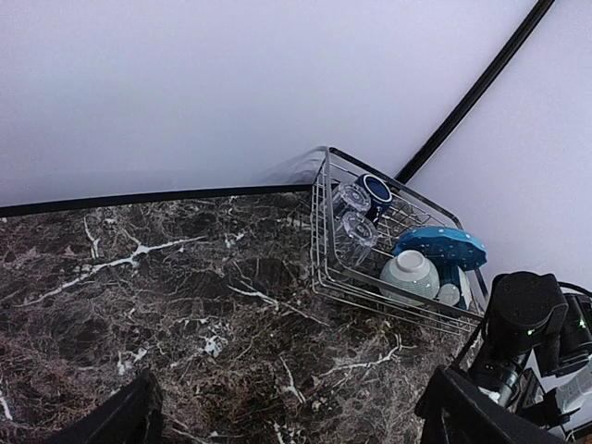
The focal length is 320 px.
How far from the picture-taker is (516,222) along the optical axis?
71.2 centimetres

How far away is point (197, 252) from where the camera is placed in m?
0.450

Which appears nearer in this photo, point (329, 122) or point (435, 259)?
point (435, 259)

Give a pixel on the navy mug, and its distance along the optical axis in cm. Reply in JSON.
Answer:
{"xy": [375, 190], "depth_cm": 59.2}

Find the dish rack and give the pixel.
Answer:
[323,222]

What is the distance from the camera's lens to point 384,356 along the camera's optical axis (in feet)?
1.583

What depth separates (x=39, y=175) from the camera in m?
0.344

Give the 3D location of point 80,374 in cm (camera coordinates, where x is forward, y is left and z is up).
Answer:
(26.7, 22.5, -16.4)

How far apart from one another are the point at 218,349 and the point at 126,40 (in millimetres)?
384

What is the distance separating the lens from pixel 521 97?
651 millimetres

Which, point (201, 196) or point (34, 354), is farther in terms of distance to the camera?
point (201, 196)

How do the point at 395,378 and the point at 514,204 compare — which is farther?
the point at 514,204

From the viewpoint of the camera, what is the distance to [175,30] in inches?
12.04

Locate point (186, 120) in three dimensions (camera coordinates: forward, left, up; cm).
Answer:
(42.5, 14.6, 14.7)

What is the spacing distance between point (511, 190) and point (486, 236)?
0.504ft

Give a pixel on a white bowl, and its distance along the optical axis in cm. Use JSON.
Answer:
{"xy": [408, 277], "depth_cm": 50.2}

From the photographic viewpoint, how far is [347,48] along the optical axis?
45.3 cm

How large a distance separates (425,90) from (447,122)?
221 mm

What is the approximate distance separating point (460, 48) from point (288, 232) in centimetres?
56.9

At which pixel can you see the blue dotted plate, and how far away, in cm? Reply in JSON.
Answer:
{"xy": [441, 248], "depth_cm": 51.5}

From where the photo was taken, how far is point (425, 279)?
48.9cm
